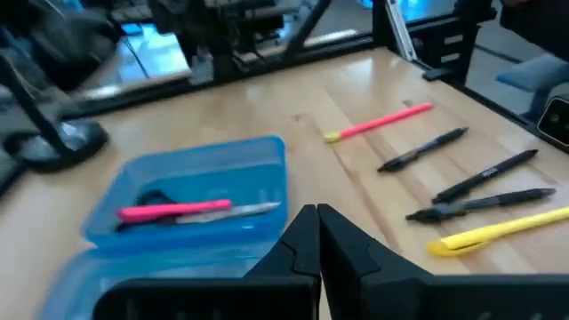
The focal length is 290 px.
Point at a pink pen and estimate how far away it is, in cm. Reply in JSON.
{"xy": [133, 214], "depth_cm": 33.7}
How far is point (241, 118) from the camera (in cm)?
52.8
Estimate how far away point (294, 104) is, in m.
0.54
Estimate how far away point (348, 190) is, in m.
0.34
